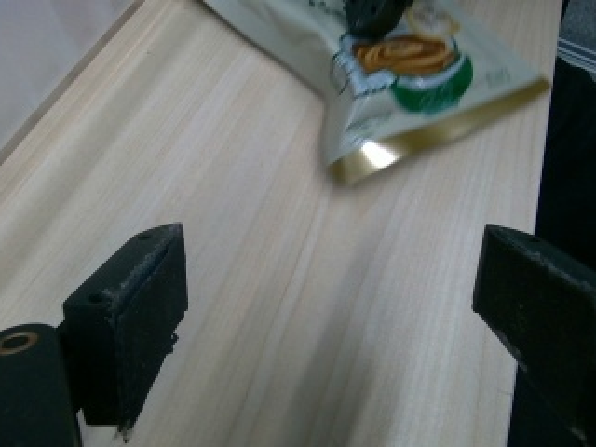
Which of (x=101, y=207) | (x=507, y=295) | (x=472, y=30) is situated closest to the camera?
(x=507, y=295)

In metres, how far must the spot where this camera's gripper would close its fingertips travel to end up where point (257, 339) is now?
0.044

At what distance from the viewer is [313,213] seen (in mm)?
157

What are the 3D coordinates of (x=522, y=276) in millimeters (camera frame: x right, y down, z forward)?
(46, 11, 83)

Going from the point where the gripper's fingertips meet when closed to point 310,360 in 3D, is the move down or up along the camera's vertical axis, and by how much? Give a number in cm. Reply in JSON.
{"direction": "down", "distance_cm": 3.8}

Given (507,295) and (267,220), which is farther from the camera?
(267,220)

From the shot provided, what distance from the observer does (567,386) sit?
0.233ft

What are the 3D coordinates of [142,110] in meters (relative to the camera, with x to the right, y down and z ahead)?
(-0.065, -0.047, 0.168)

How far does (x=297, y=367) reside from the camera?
0.437 ft

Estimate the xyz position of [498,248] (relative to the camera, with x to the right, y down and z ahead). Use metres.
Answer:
(0.045, 0.006, 0.091)

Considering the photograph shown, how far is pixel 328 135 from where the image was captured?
16.8 cm

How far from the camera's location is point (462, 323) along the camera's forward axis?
0.145m

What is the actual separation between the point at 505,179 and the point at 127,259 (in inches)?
6.27

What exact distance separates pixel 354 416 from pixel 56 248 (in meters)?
0.116

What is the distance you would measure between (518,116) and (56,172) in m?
0.201

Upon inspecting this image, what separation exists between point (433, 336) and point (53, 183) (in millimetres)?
150

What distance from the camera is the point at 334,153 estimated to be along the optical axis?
161 mm

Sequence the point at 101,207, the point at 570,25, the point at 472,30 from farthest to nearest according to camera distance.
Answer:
the point at 570,25 > the point at 472,30 > the point at 101,207

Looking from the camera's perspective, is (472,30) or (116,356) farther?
(472,30)

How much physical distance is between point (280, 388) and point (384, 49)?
142 mm

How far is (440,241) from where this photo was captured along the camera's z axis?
6.23 inches

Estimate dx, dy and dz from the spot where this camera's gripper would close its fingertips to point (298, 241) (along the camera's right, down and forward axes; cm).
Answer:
(-0.9, -0.1, 3.8)

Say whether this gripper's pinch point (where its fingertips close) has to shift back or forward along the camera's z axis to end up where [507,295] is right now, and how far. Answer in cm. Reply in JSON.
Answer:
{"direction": "back", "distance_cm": 2.6}

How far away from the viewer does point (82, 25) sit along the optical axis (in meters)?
0.159

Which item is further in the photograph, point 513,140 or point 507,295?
point 513,140

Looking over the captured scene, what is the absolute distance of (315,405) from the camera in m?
0.129
